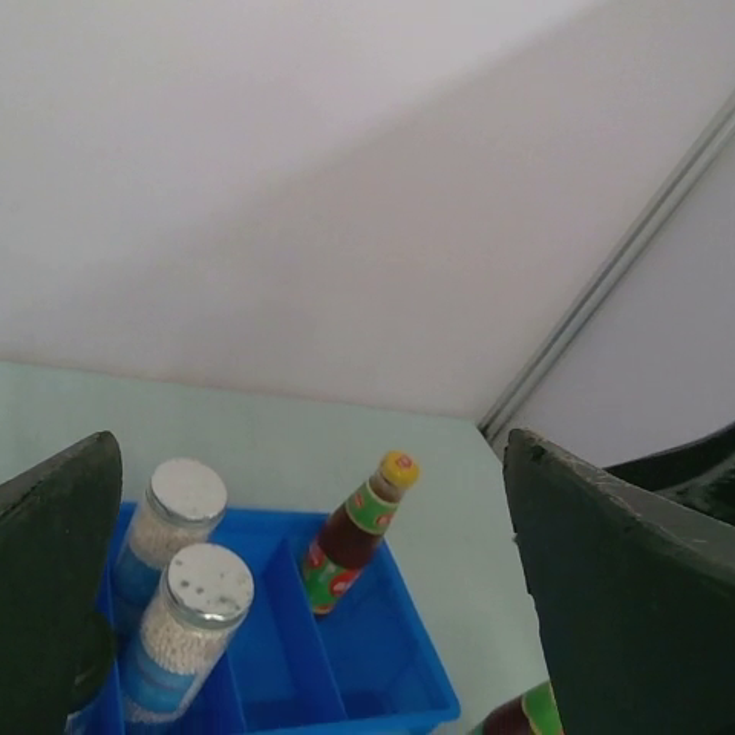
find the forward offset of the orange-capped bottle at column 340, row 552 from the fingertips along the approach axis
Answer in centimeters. about 16 centimeters
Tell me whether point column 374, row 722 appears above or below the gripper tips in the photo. below
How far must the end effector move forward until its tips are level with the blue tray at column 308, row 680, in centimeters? about 6 centimeters
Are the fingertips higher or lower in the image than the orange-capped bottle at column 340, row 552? higher
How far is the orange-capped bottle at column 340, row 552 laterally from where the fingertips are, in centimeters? right 2 centimeters
